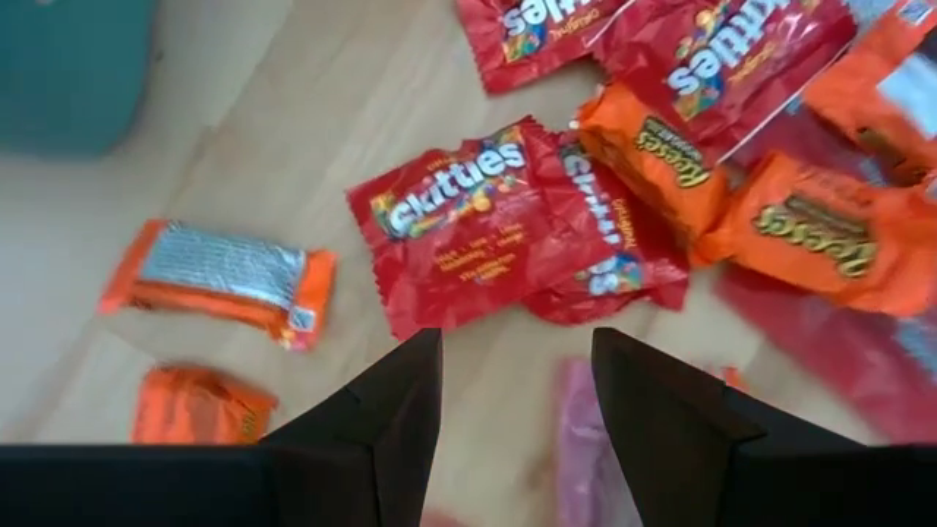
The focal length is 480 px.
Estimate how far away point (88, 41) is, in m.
0.156
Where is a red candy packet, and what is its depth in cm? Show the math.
Pixel: (476, 218)
Edges: (374, 268), (572, 183)
Size in the image = √((572 - 374)² + (268 - 183)²) = 215 px
True size ≈ 8.0 cm
Distance = focal length · true size / size in the image = 480 · 8.0 / 215 = 17.9 cm
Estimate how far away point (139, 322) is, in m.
0.192
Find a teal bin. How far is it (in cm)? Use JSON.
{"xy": [73, 41], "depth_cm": 14.9}
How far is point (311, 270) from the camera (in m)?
0.185
